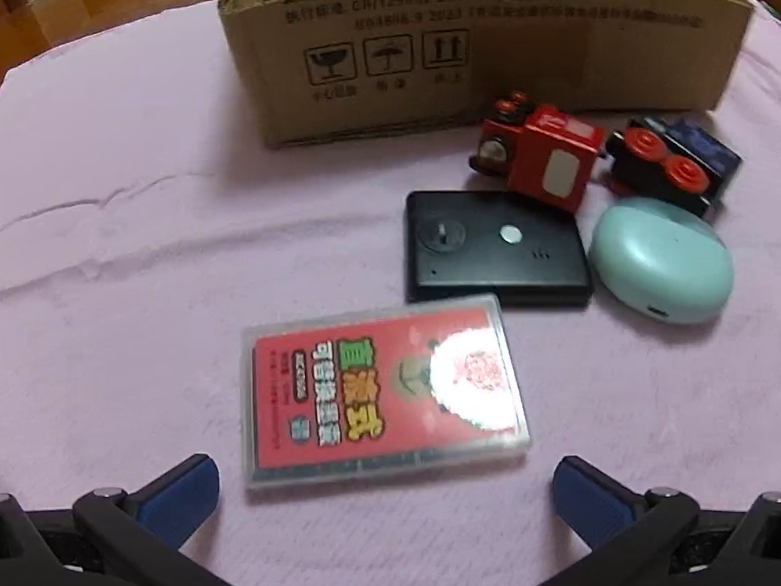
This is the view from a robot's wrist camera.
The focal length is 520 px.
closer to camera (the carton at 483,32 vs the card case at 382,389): card case
